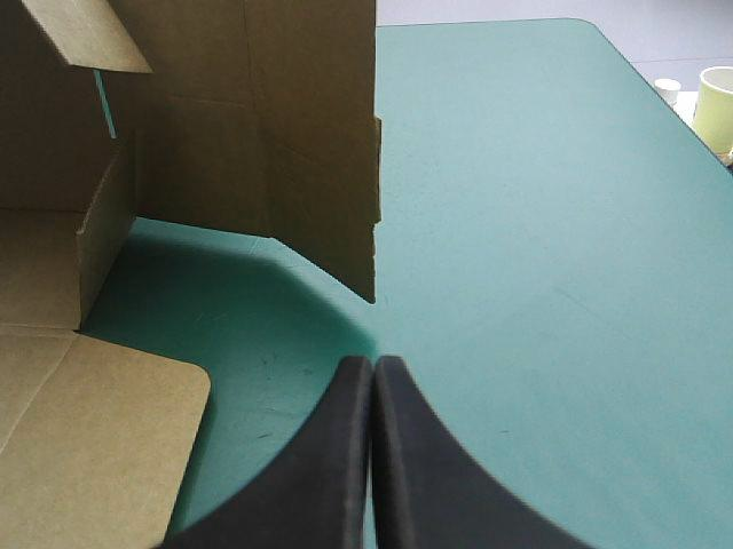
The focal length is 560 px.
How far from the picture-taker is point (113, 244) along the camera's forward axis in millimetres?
366

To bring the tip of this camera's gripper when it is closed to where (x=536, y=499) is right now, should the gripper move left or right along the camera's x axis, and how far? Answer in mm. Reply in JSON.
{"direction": "right", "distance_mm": 77}

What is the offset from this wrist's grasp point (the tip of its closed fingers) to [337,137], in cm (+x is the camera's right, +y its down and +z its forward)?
(-1.5, -8.8, 16.2)

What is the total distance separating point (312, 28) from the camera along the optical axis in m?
0.26

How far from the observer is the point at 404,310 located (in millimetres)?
350

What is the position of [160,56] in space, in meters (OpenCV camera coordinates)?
(-0.111, -0.104, 0.309)

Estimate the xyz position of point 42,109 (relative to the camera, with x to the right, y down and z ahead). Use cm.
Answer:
(-19.8, -8.5, 35.2)

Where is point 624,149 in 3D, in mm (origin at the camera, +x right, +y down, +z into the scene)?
(220, -84, 483)

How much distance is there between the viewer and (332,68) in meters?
0.26

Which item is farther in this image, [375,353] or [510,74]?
[510,74]

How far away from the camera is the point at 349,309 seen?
1.154ft

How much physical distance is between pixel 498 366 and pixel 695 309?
0.434 feet

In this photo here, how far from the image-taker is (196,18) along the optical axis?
11.45 inches

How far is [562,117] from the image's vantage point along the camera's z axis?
1.728ft

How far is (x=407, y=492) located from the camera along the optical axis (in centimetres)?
7.2

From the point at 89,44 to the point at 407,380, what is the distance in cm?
23.7

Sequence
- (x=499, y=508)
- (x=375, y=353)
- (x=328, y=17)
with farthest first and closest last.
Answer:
1. (x=375, y=353)
2. (x=328, y=17)
3. (x=499, y=508)

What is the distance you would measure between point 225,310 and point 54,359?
96 millimetres

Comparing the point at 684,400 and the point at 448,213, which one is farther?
the point at 448,213

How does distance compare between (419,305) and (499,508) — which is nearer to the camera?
(499,508)

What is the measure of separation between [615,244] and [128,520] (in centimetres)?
33.4

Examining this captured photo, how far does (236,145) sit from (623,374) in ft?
0.84

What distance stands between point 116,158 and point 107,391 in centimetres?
13.4

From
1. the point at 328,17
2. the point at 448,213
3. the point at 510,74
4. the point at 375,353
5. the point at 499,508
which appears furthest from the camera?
the point at 510,74

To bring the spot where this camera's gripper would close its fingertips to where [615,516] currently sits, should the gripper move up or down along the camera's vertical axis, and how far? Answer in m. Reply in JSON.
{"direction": "down", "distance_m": 0.088}

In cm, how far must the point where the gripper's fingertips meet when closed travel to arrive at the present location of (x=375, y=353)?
20.5

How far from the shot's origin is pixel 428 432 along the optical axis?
88 mm
